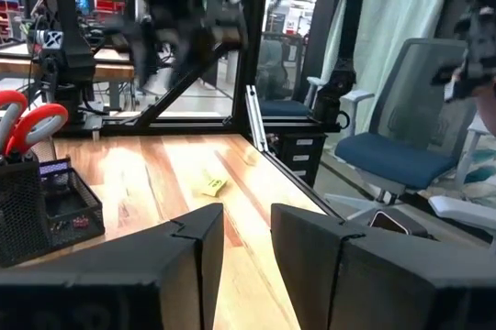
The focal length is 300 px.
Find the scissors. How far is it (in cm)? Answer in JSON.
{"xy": [21, 132], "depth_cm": 27.9}
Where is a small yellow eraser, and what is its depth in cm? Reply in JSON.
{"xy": [215, 184], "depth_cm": 45.6}
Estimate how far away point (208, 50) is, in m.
0.389
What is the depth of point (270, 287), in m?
0.287
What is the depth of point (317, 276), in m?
0.070
